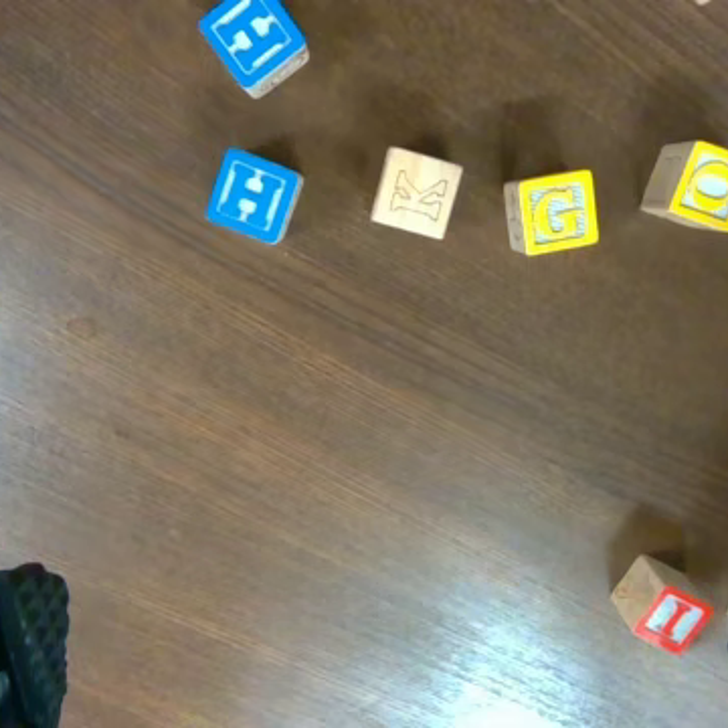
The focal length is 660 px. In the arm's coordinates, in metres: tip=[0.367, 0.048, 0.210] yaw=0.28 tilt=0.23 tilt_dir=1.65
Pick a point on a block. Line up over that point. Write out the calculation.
Block: at (702, 174)
Where the gripper would land: (368, 332)
Offset right in the image ≈ 0.137 m
Offset up in the image ≈ 0.071 m
Image right, in the arm's axes = (cos(yaw), sin(yaw)) = (cos(0.28), sin(0.28)) = (0.961, 0.276)
Image up, in the arm's axes = (-sin(yaw), cos(yaw)) = (-0.276, 0.961)
Move = offset right × image right + offset up × image up = 0.137 × (0.961, 0.276) + 0.071 × (-0.276, 0.961) = (0.112, 0.106) m
New position = tip + move = (0.367, 0.048) + (0.112, 0.106) = (0.479, 0.154) m
Length of the move = √(0.112² + 0.106²) = 0.154 m
Already lined up (within 0.02 m)? 0.154 ≥ 0.02, so no
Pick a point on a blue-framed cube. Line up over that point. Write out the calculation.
Blue-framed cube: at (257, 185)
Where the gripper would land: (368, 332)
Offset right in the image ≈ -0.045 m
Offset up in the image ≈ 0.065 m
Image right, in the arm's axes = (cos(yaw), sin(yaw)) = (cos(0.28), sin(0.28)) = (0.961, 0.276)
Image up, in the arm's axes = (-sin(yaw), cos(yaw)) = (-0.276, 0.961)
Move = offset right × image right + offset up × image up = -0.045 × (0.961, 0.276) + 0.065 × (-0.276, 0.961) = (-0.061, 0.050) m
New position = tip + move = (0.367, 0.048) + (-0.061, 0.050) = (0.306, 0.098) m
Length of the move = √((-0.061)² + 0.050²) = 0.079 m
Already lined up (within 0.02 m)? 0.079 ≥ 0.02, so no
